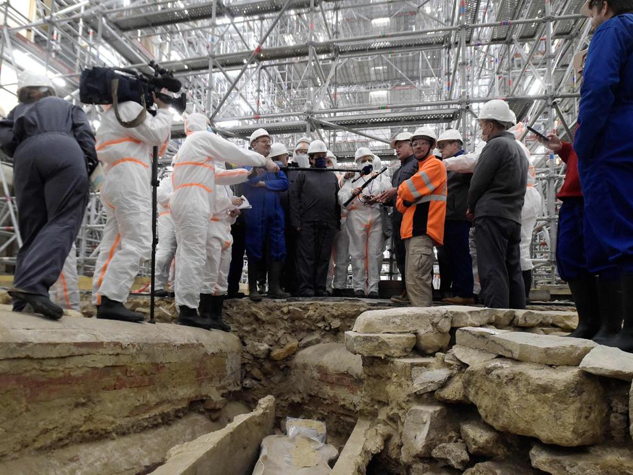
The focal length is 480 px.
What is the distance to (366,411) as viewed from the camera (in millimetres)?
3243

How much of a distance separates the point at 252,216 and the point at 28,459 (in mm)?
3569

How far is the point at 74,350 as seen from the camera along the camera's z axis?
2.64 meters

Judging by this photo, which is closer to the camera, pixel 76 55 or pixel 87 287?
pixel 87 287

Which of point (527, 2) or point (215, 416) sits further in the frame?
point (527, 2)

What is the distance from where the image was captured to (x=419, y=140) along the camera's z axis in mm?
4927

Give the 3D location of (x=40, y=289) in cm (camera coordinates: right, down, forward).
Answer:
(-167, 31, 289)

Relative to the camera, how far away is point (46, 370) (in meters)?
2.48

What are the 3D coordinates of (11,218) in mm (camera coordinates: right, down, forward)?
(-5666, -349, 8883)

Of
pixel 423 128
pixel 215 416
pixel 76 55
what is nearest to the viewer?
pixel 215 416

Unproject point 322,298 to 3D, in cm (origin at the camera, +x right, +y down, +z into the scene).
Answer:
(6, 69, 541)

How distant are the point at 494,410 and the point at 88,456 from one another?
2136 millimetres

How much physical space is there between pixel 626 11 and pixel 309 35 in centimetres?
690

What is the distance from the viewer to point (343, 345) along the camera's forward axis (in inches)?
190

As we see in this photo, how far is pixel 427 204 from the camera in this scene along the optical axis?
471 cm

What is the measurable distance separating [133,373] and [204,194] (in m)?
1.80

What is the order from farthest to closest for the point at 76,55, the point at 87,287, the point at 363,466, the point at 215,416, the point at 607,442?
the point at 76,55, the point at 87,287, the point at 215,416, the point at 363,466, the point at 607,442

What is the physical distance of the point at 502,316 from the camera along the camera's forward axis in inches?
131

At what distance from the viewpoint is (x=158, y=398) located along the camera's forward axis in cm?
329

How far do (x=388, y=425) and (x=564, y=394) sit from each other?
1242 mm

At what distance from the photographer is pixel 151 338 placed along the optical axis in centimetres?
329

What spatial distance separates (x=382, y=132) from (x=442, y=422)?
1630 cm

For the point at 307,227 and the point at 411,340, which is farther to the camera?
the point at 307,227
